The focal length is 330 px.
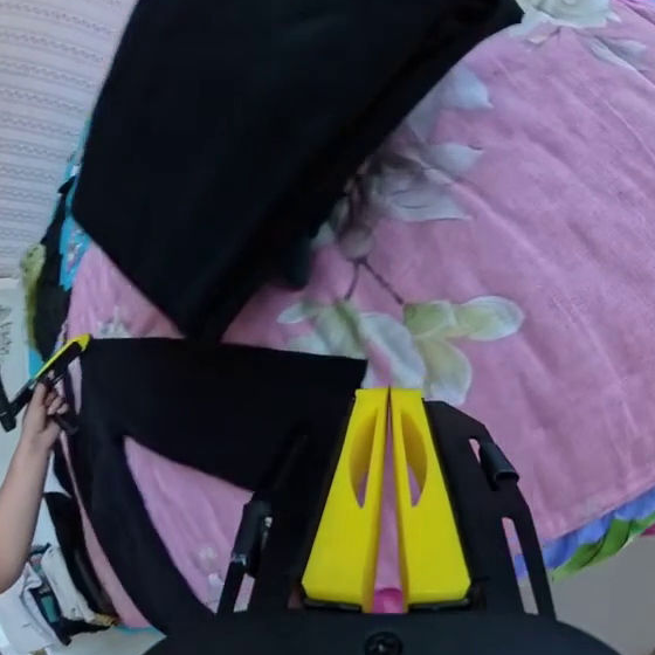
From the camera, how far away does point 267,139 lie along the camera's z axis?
159 millimetres

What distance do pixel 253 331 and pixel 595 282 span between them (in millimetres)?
267

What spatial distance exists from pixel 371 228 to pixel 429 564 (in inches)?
8.78

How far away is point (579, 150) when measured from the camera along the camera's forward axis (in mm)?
151

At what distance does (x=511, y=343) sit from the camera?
6.63 inches

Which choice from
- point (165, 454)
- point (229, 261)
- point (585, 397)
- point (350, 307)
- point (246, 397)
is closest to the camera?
point (585, 397)

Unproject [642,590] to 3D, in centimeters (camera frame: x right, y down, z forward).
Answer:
(67.1, 54.3, 32.3)

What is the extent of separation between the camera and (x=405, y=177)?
0.740ft

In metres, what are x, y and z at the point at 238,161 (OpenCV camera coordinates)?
(-0.051, -0.091, 0.170)

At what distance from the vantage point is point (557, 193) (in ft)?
0.52

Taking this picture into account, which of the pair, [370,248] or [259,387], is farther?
[259,387]

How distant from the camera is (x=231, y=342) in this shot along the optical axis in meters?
0.32

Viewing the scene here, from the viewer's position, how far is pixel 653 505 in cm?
10.6

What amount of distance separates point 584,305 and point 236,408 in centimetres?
29.5

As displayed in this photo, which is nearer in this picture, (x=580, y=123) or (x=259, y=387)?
(x=580, y=123)

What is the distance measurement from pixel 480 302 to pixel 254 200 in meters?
0.14

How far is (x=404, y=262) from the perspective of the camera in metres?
0.22

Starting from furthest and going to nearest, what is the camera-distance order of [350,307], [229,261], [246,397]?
[246,397] > [350,307] > [229,261]

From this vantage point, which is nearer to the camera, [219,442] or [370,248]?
[370,248]

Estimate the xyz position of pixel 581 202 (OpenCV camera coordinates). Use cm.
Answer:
(14.2, -8.1, 14.9)

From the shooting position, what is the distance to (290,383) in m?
0.27

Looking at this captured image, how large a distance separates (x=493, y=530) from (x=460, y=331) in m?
0.15

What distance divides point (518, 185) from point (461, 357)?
0.380 feet
